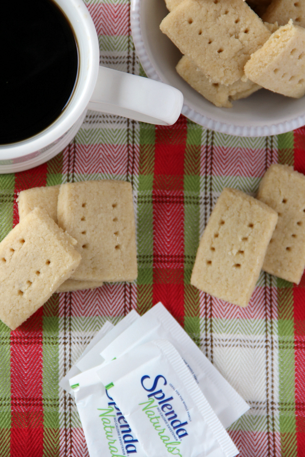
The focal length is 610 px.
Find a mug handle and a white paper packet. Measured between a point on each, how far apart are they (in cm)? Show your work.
Mug handle: pixel (135, 98), depth ≈ 22.1 cm
White paper packet: pixel (190, 356), depth ≈ 28.5 cm
Gap across the image ≈ 11.0 cm
Depth gap = 28.5 - 22.1 = 6.4 cm
Total distance = sqrt(gap across the image^2 + depth gap^2) = sqrt(11.0^2 + 6.4^2) = 12.7 cm
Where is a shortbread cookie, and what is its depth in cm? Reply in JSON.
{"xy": [233, 247], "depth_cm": 28.0}
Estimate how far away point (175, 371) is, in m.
0.275
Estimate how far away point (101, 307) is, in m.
0.286
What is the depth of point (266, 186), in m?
0.284
